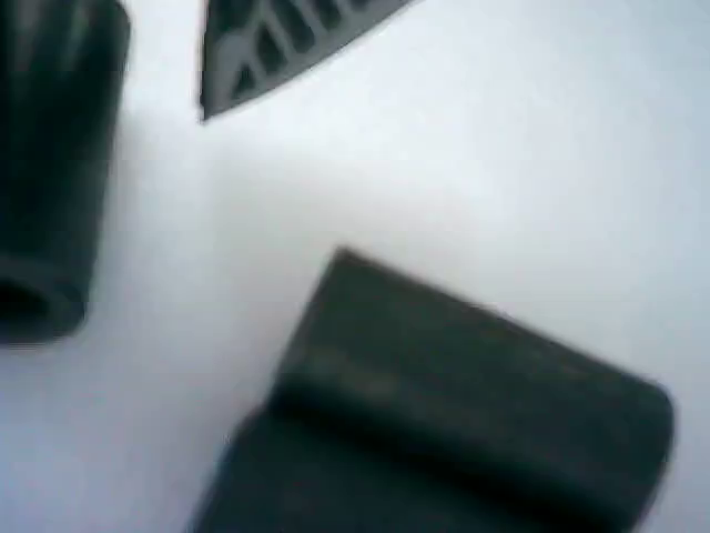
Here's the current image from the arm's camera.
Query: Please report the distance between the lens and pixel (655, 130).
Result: about 12.4 centimetres
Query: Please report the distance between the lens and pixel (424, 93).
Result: about 12.1 centimetres
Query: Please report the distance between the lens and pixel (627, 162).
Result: about 12.7 centimetres
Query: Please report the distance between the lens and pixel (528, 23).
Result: about 11.4 centimetres
